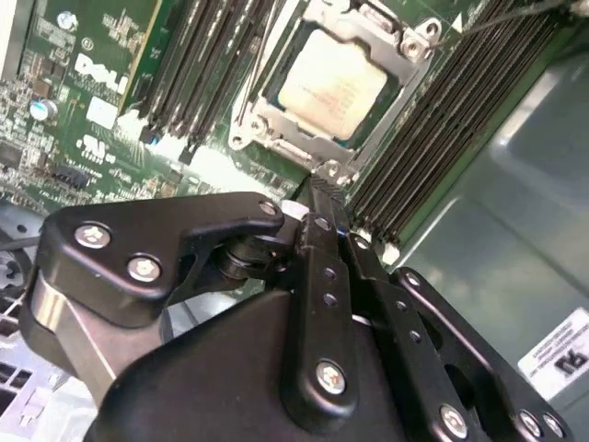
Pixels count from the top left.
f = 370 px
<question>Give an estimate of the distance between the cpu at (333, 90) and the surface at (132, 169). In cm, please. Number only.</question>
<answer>11.7</answer>
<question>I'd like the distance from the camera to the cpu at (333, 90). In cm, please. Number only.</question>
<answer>17.8</answer>
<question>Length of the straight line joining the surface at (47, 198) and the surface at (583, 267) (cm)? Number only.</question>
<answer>25.8</answer>
